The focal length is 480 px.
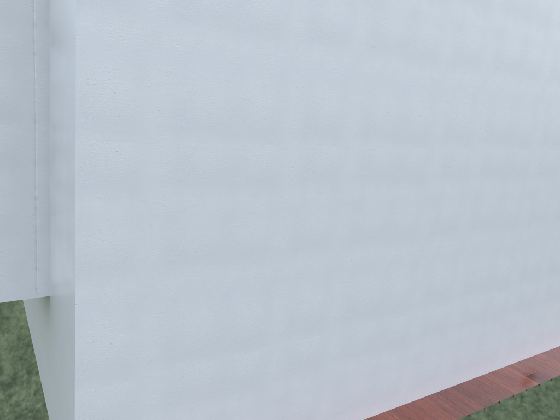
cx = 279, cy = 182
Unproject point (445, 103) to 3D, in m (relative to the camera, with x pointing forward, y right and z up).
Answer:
(2.58, 0.88, 0.43)

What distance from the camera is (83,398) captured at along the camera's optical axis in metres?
1.81

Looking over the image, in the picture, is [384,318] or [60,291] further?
[384,318]

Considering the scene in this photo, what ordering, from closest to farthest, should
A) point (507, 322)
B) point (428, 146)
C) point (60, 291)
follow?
point (60, 291)
point (428, 146)
point (507, 322)

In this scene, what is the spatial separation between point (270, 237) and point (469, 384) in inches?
74.9

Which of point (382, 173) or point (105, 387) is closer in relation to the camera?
point (105, 387)

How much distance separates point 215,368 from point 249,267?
46cm

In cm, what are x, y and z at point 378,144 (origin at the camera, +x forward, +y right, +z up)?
(237, 48, 19)

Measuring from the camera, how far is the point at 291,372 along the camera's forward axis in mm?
2335

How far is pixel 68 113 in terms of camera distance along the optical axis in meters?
1.75

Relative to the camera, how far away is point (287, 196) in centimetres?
214

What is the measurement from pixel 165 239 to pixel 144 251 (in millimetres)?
89

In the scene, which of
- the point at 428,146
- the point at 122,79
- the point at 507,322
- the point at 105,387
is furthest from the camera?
the point at 507,322

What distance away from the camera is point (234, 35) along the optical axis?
6.17 ft

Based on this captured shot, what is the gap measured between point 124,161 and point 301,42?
879 mm

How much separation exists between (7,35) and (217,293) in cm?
143

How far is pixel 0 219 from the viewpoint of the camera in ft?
7.18

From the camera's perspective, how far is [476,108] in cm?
272

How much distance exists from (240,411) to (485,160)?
1928mm

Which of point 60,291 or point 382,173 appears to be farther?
point 382,173

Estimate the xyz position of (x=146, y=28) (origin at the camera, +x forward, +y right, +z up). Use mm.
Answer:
(1702, -470, 542)

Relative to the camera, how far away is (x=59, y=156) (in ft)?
6.48

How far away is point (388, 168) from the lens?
244cm
